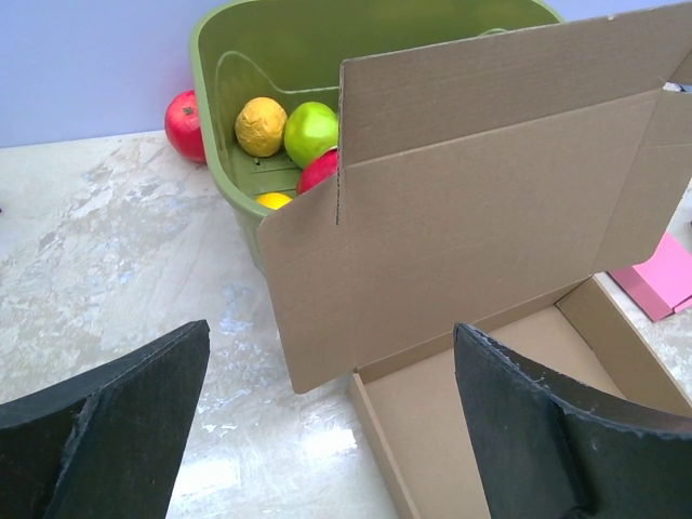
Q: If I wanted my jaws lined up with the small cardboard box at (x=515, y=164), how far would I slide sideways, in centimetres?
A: right by 11.7
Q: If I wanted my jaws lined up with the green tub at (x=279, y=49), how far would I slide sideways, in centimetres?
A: left by 6.8
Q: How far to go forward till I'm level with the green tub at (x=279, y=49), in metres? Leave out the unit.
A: 0.390
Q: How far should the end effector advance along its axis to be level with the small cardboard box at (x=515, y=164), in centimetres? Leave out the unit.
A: 15.3
